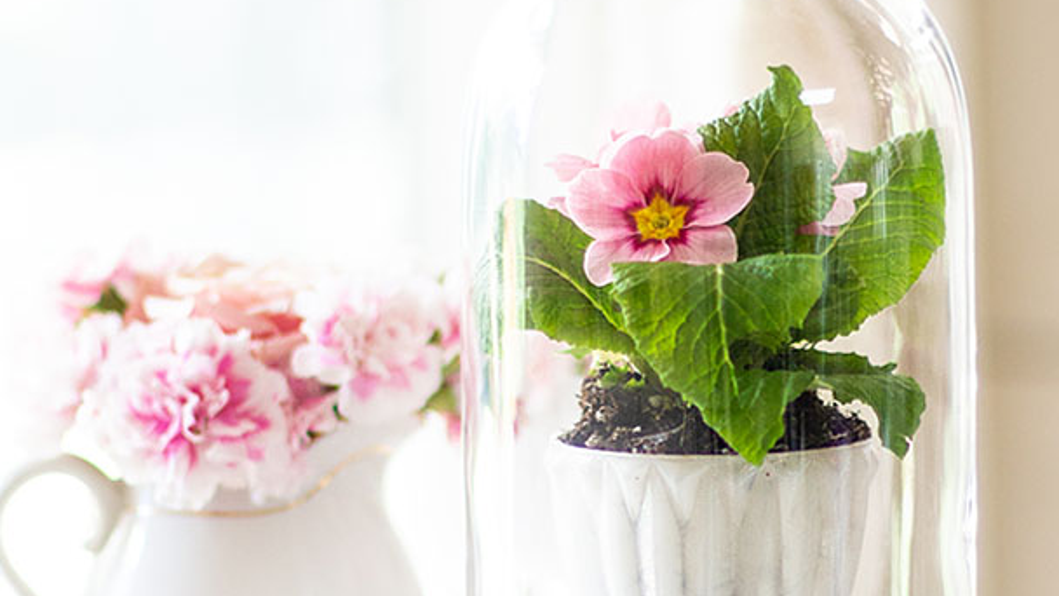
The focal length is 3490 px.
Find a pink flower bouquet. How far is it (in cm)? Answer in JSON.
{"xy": [242, 370], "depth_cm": 130.5}
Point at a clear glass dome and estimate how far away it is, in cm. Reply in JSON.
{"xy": [727, 398], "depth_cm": 106.2}
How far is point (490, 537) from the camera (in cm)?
120.7
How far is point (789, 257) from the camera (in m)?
1.06
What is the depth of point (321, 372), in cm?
131.3
